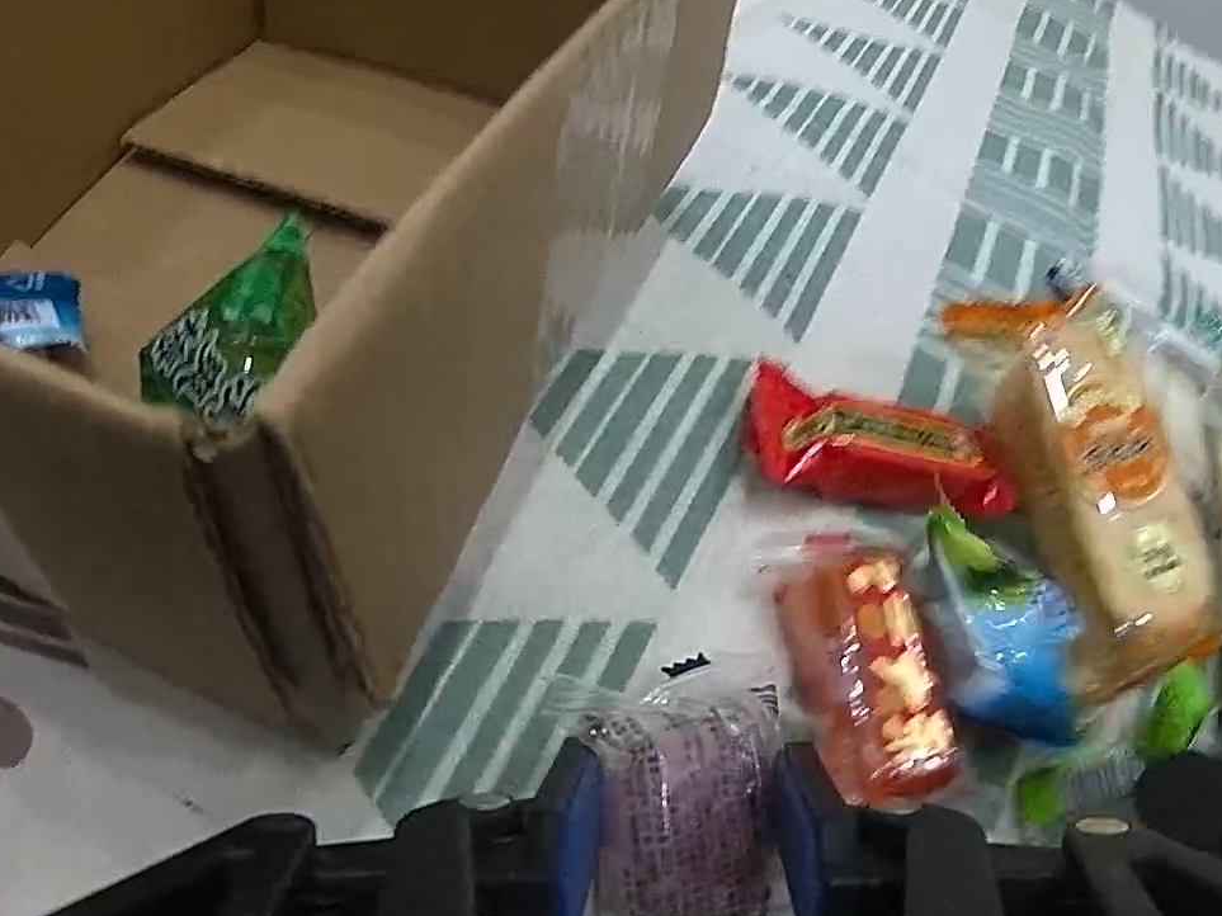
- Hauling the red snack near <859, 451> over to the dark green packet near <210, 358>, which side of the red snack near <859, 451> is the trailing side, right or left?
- Right.
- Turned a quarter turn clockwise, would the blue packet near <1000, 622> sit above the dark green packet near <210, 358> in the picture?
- No.
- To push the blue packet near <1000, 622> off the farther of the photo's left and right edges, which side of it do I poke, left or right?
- Right.
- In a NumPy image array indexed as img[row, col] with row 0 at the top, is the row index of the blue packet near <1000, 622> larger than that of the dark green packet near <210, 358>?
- Yes.
